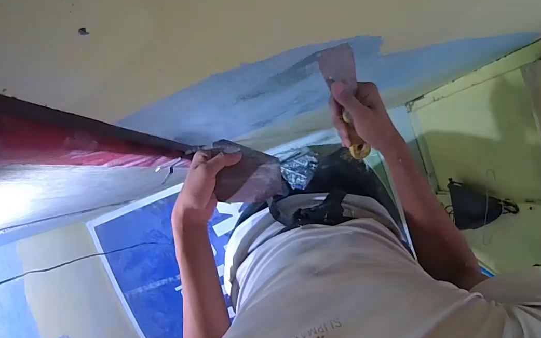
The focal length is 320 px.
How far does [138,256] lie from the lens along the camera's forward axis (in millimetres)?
2097

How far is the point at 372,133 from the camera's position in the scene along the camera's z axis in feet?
1.402

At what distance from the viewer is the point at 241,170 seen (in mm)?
461

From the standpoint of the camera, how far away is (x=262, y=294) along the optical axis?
30.7 centimetres

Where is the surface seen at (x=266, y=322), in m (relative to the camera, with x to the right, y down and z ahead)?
(-0.007, 0.134, 0.257)

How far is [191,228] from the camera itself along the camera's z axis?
0.441m

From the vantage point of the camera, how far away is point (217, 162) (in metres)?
0.439

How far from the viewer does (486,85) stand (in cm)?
112.5

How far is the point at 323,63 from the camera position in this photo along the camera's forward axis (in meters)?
0.400

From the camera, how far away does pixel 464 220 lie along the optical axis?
1.552 meters

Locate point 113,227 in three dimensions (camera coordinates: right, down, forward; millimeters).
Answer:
(-1211, 435, 2190)

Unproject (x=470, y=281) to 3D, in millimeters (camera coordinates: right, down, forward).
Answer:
(286, 167, 377)
